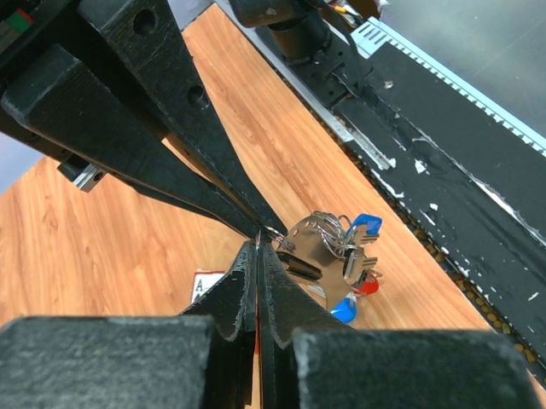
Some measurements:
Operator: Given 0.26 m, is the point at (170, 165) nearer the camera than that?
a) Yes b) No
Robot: a
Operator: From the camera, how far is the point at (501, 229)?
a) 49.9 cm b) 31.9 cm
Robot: b
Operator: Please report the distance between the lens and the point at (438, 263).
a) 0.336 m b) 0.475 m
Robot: a
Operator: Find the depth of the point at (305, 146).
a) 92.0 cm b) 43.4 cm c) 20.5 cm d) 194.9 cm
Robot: b
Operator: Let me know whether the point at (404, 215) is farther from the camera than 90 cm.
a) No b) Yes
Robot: a
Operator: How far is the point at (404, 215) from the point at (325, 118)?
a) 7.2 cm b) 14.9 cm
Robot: b
